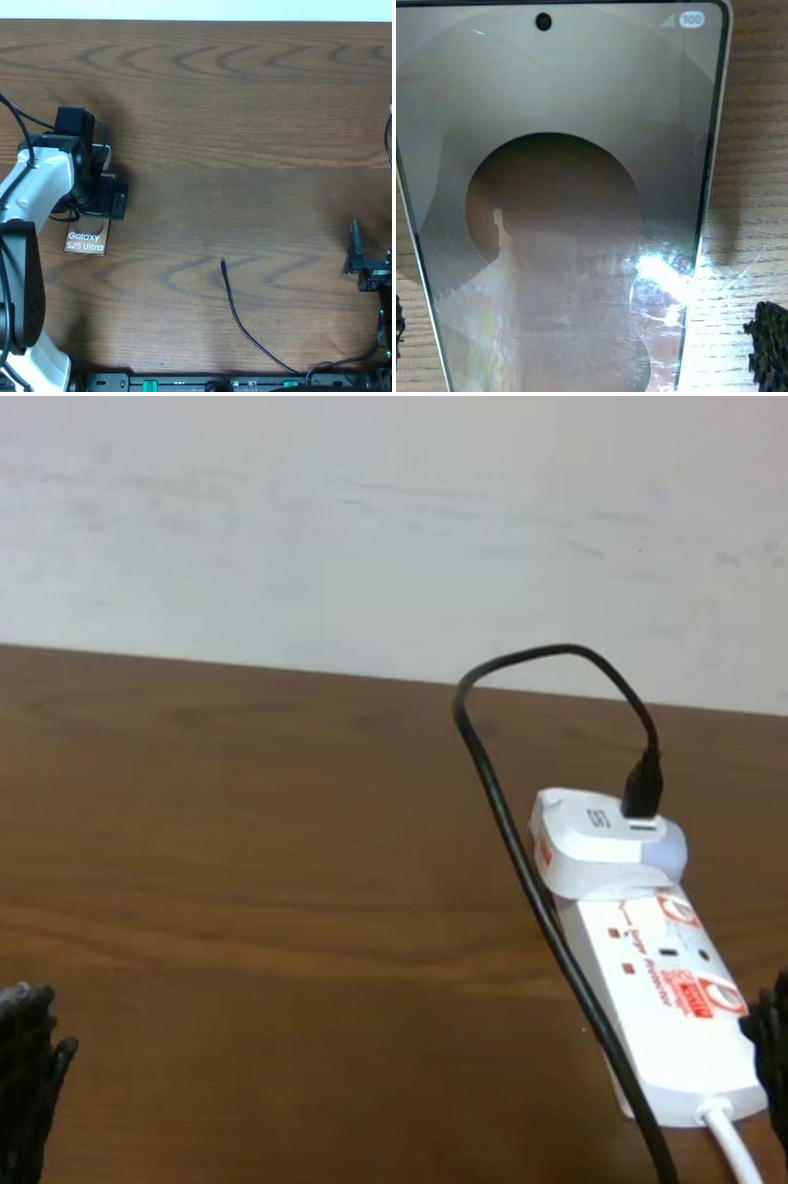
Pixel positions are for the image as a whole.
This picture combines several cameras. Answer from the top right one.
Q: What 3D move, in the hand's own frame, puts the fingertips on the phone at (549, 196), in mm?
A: Estimate: 8 mm left, 31 mm up and 12 mm forward.
